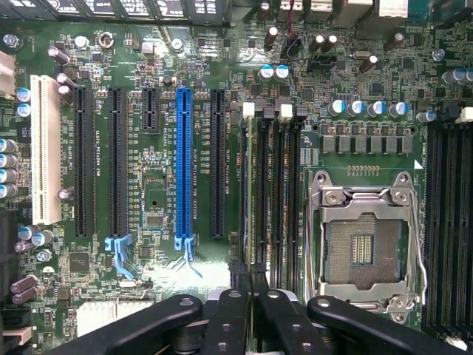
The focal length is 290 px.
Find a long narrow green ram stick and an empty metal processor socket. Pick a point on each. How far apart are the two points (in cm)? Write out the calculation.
Long narrow green ram stick: at (249, 207), depth ≈ 18.3 cm
Empty metal processor socket: at (366, 237), depth ≈ 18.9 cm
Offset across the image ≈ 7.9 cm
Depth offset = 18.9 - 18.3 = 0.6 cm
Total distance = sqrt(offset across the image^2 + depth offset^2) = sqrt(7.9^2 + 0.6^2) = 7.9 cm
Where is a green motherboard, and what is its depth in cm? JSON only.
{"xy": [162, 185], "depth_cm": 18.4}
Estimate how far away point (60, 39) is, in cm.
17.7
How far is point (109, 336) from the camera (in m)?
0.078
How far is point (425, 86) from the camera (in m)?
0.192
